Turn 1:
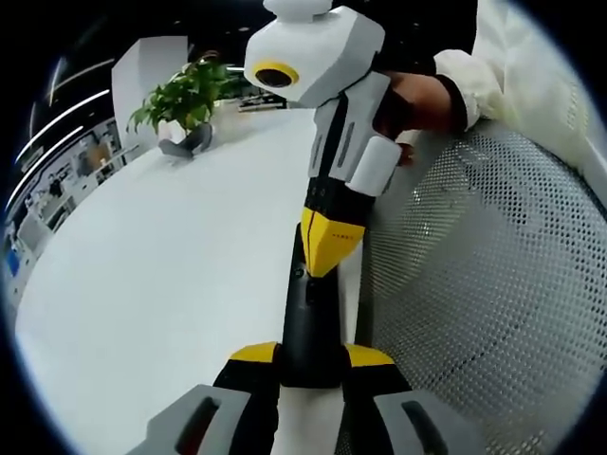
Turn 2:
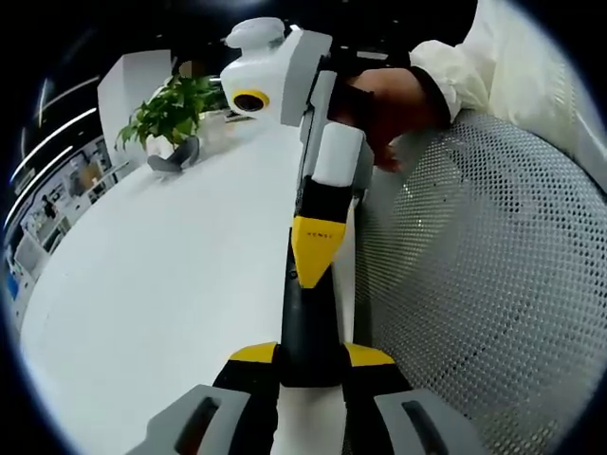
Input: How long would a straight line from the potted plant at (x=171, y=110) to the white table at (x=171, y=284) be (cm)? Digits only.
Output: 54.9
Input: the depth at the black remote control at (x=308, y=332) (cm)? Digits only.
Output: 11.5
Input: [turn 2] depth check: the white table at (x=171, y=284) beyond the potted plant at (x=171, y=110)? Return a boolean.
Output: false
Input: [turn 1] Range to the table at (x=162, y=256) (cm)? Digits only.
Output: 18.7
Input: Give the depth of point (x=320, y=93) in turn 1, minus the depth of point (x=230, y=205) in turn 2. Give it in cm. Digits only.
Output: -17.0
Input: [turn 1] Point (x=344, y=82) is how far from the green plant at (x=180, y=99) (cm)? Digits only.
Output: 60.8
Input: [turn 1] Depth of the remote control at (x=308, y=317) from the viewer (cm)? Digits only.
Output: 12.6
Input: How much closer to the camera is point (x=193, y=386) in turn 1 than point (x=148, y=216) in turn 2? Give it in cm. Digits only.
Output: 19.0
